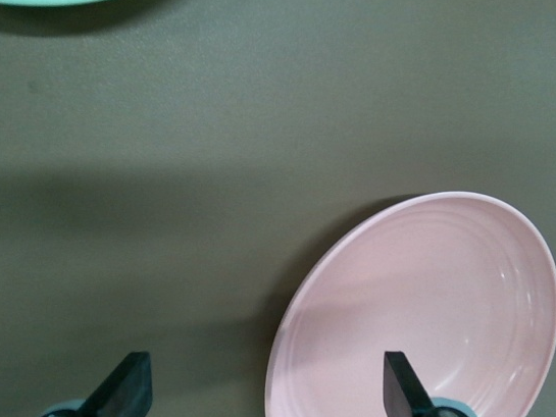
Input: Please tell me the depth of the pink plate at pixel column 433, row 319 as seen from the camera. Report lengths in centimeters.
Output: Approximately 24.3 cm.
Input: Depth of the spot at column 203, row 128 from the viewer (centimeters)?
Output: Approximately 18.1 cm.
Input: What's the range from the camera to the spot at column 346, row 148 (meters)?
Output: Approximately 0.204 m.
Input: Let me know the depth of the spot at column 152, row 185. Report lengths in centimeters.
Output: Approximately 17.9 cm.
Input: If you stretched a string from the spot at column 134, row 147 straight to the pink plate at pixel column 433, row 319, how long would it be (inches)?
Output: Approximately 7.8 in.
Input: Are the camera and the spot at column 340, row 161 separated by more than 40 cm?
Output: No.
